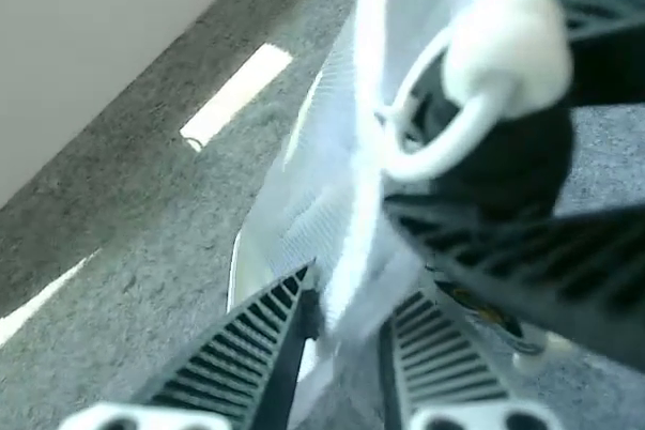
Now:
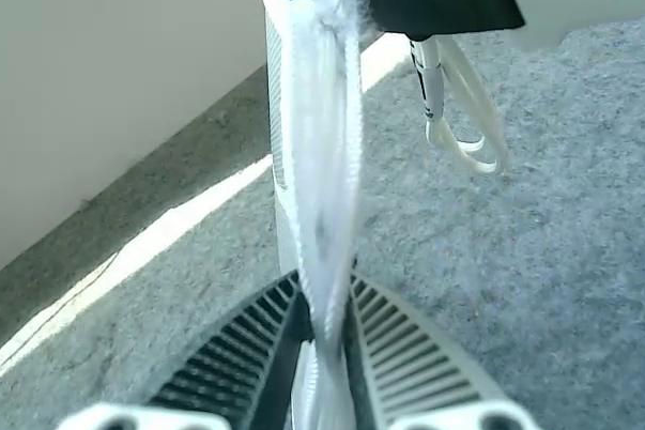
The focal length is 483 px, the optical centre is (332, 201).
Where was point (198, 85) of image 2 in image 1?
[21, 147]
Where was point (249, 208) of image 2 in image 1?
[100, 310]
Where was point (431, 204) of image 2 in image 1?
hidden
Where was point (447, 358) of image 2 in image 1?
on the gripper
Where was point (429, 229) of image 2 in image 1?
hidden
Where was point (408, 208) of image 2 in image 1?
hidden
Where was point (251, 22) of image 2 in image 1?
[79, 66]
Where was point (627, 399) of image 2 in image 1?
out of view
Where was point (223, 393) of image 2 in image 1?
on the gripper
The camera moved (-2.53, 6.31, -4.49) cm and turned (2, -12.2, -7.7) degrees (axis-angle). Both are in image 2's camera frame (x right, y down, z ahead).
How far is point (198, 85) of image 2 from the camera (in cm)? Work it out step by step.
In image 1: (21, 147)
Lens distortion: small
With the camera's turn undone = (21, 147) rotated by (-2, 12.2, 7.7) degrees = (159, 138)
Disparity in y = 138 − 85 = 53 px
Pixels from centre = 138 − 201 = -63 px
Depth = (focal length × move down − pixels from centre × move ahead) / disparity = (483 × 6.31 − (-63) × (-4.49)) / 53 = (3047.73 − 282.87) / 53 = 2764.86 / 53 = 52.2 cm
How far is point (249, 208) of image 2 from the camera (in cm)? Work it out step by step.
In image 1: (100, 310)
Lens distortion: small
With the camera's turn undone = (100, 310) rotated by (-2, 12.2, 7.7) degrees = (203, 295)
Disparity in y = 295 − 208 = 87 px
Pixels from centre = 295 − 201 = 94 px
Depth = (focal length × move down − pixels from centre × move ahead) / disparity = (483 × 6.31 − 94 × (-4.49)) / 87 = (3047.73 − (-422.06)) / 87 = 3469.79 / 87 = 39.9 cm
